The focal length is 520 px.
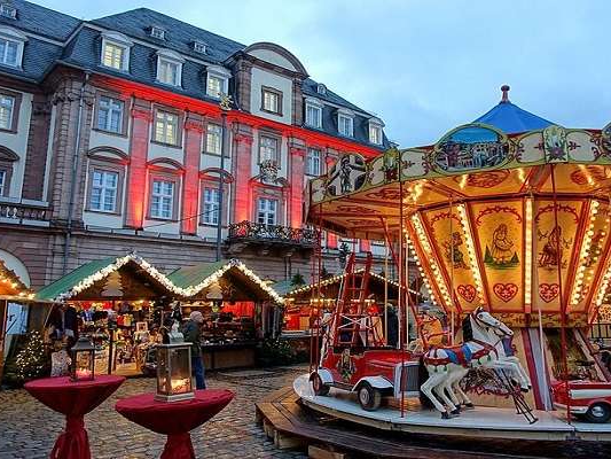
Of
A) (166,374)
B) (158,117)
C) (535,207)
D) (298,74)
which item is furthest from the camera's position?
(298,74)

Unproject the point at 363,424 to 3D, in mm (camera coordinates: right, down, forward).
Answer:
(807, 2671, 7106)

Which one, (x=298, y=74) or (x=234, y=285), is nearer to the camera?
(x=234, y=285)

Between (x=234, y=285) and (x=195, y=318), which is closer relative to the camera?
(x=195, y=318)

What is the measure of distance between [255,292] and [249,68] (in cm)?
1391

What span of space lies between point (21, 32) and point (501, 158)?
23585 mm

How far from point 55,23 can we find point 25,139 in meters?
8.15

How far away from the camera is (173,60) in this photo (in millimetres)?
24971

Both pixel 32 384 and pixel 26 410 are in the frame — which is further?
pixel 26 410

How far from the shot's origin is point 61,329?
14903 mm

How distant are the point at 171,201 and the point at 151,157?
212cm

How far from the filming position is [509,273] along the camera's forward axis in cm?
864

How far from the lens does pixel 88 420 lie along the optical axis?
9.30 meters

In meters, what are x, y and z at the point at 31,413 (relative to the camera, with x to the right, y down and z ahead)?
(-5.06, 3.41, 9.92)

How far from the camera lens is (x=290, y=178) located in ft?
91.0

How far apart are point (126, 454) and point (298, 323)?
15.9m

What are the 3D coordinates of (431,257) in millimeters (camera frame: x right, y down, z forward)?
(2427, 540, 9862)

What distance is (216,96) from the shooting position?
1020 inches

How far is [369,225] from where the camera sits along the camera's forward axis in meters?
13.0

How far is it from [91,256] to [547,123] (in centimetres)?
1838

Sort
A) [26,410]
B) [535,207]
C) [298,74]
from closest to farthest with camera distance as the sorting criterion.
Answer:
[535,207] → [26,410] → [298,74]

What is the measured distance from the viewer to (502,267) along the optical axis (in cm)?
868

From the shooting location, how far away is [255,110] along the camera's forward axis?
2680 cm
